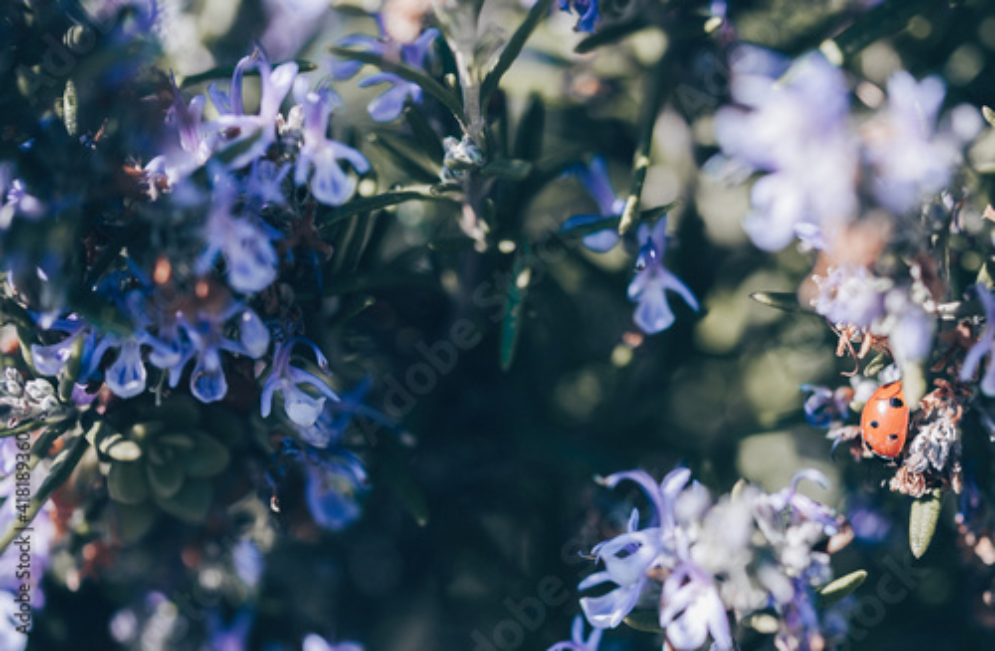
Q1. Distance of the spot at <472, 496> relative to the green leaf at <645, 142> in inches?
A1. 1.7 in

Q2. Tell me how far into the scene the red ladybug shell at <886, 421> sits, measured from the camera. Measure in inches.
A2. 4.0 in

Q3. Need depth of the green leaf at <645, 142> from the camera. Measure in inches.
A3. 4.5 in

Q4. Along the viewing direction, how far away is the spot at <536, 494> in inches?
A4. 5.0 in

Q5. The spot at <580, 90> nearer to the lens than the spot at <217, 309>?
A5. no

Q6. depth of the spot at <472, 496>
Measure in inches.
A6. 5.1 in

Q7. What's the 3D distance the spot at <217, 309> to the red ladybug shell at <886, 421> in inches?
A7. 2.2 in

